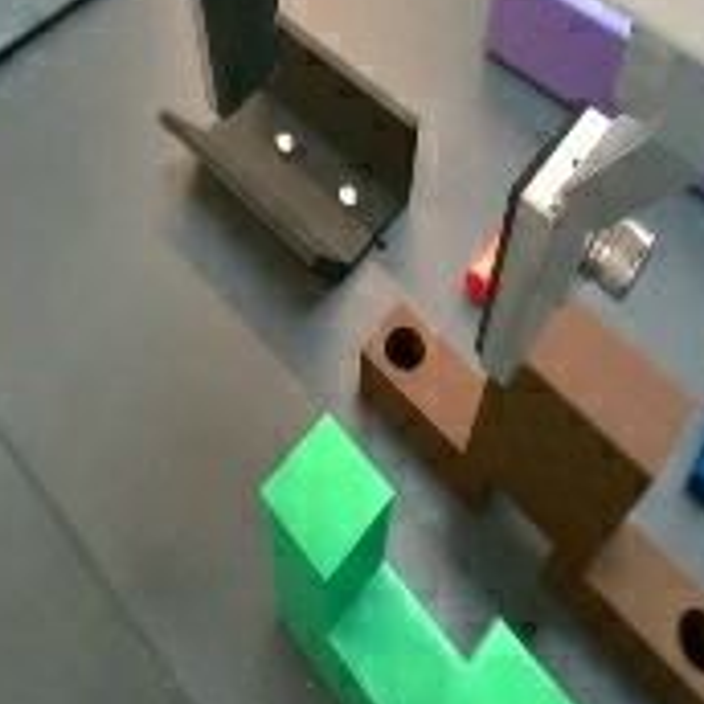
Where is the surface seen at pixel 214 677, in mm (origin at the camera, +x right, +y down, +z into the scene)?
(-58, 103, 270)

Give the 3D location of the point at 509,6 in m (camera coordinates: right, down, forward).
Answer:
(0.102, -0.168, 0.410)

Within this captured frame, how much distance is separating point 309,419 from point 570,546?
0.130 metres

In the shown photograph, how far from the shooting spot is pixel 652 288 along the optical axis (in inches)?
14.29

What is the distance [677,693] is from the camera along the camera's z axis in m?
0.257

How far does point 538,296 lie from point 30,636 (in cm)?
21.6

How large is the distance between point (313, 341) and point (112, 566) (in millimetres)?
129

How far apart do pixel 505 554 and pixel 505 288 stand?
19.5 cm

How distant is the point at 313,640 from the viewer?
0.248 meters

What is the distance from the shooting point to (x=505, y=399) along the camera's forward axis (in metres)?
0.240

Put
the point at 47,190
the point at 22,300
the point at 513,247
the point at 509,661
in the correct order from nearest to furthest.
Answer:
the point at 513,247, the point at 509,661, the point at 22,300, the point at 47,190

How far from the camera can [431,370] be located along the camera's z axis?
30.1cm

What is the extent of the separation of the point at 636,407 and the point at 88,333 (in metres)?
0.268

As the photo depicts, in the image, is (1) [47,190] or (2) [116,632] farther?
(1) [47,190]

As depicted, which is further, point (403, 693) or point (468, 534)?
point (468, 534)

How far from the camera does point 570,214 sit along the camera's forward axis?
0.105 m

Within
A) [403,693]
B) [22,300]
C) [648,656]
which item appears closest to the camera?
[403,693]

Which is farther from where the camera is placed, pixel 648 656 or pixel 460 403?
pixel 460 403

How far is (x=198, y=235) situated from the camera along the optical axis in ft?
1.209

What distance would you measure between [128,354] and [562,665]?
237mm

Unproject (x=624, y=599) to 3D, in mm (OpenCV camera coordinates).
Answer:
(108, 74, 260)

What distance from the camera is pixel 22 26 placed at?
0.430 meters

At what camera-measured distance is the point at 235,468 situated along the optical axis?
0.309m
